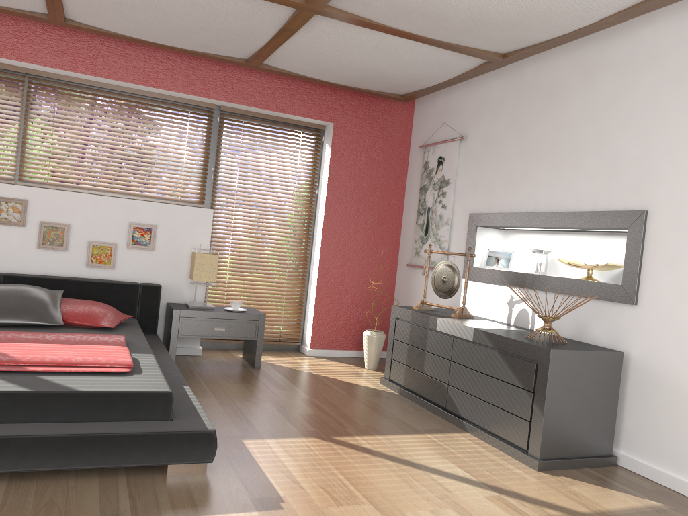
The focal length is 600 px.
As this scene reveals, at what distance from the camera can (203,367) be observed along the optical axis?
4.47 m

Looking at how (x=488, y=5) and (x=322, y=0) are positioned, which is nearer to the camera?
(x=488, y=5)

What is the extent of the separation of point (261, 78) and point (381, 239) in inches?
70.7

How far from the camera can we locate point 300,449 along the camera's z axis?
2.91 metres

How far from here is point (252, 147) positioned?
207 inches

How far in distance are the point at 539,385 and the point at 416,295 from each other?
7.65 feet

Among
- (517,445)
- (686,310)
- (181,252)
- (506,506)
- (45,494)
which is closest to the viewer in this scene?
(45,494)

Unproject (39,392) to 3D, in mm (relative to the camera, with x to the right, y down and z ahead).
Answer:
(-1204, 530, 2354)

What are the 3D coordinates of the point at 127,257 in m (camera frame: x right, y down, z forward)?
(-1.67, 0.00, 4.62)

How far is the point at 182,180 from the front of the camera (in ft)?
16.6

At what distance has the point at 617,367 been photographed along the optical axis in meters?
3.15

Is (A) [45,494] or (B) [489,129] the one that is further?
(B) [489,129]

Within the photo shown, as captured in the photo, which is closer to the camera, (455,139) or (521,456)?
(521,456)

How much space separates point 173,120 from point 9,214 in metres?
1.48

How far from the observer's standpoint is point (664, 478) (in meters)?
2.94

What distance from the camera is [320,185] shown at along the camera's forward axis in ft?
18.0

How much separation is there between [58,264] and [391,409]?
2.67m

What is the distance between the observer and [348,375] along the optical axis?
473 cm

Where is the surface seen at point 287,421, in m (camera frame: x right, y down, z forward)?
(-0.31, 0.92, 3.34)

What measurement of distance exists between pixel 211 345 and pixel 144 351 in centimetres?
193

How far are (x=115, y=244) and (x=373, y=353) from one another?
2242 mm

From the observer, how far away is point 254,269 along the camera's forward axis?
5.29 metres

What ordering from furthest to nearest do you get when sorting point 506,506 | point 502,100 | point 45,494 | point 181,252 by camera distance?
1. point 181,252
2. point 502,100
3. point 506,506
4. point 45,494
